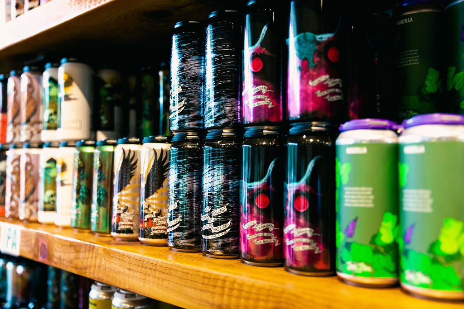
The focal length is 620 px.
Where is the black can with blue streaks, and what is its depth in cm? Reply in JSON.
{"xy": [221, 193], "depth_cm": 77.1}
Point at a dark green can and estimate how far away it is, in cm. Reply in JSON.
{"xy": [102, 187], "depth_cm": 95.5}
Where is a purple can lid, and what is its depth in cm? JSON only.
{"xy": [369, 124], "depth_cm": 63.7}
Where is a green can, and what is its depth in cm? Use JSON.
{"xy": [367, 202], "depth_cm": 63.5}
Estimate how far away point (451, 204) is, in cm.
59.5
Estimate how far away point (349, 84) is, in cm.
72.6
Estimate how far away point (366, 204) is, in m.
0.635
